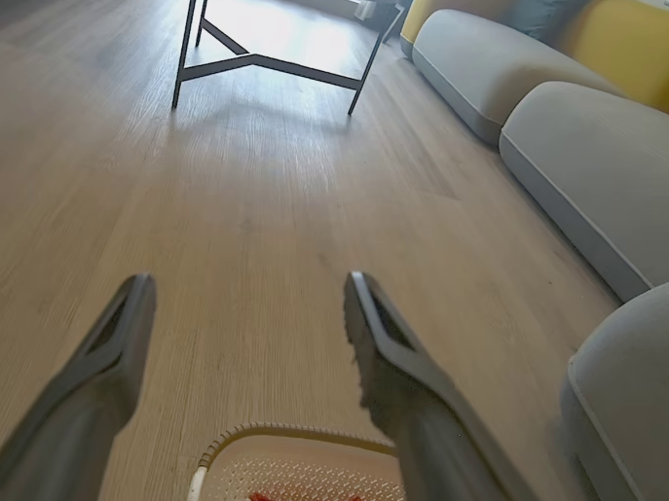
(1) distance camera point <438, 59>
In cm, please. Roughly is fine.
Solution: It's 235 centimetres away.
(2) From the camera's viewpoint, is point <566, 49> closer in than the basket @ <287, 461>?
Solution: No.
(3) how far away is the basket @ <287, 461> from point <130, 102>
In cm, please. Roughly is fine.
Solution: About 113 centimetres.
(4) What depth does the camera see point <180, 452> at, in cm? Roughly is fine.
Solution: It's about 59 centimetres away.
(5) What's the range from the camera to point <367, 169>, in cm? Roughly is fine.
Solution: The camera is 141 centimetres from point <367, 169>.
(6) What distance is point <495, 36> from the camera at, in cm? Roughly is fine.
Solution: About 211 centimetres.
